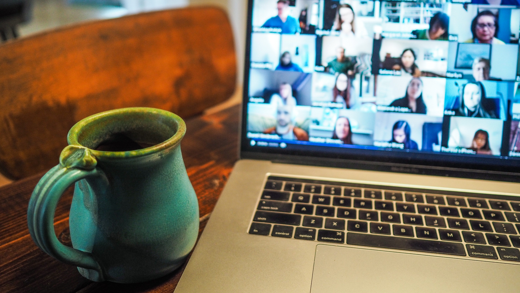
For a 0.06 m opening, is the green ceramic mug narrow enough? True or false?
False
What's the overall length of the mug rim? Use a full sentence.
In real life, the mug rim is about 0.080 m long.
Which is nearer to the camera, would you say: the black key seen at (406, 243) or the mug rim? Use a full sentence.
Looking at the black key seen at (406, 243) and the mug rim, the camera sits closer to the mug rim.
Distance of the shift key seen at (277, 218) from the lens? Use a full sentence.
Seen from the camera, the shift key seen at (277, 218) lies at a depth of 0.432 m.
